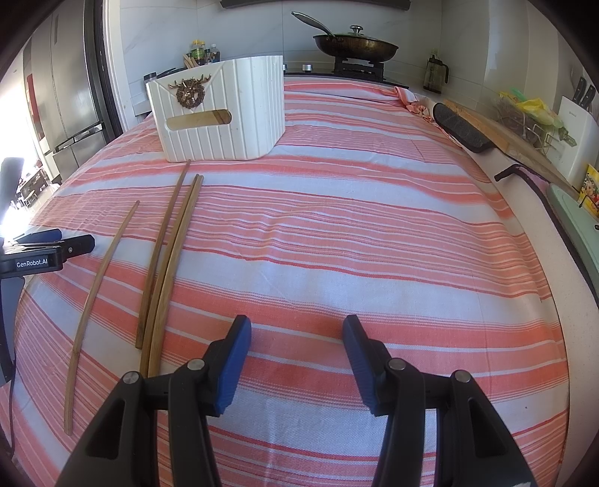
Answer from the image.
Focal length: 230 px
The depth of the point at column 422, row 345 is 0.112 m.
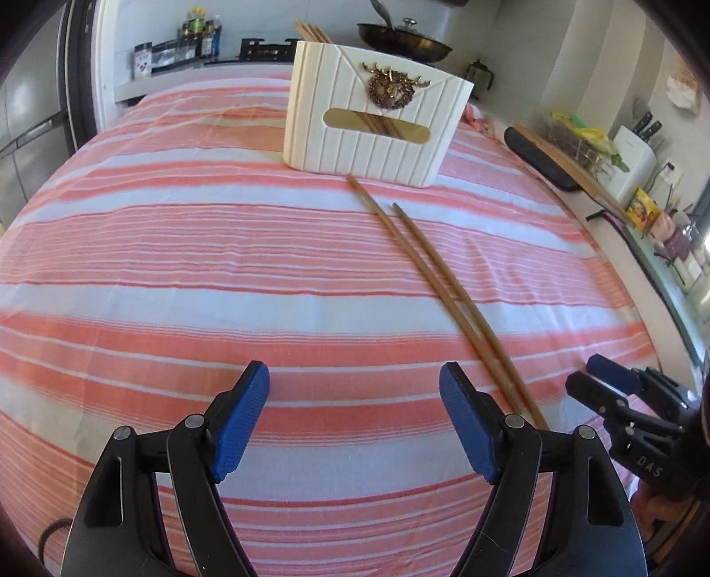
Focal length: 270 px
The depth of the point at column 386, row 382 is 0.129 m.
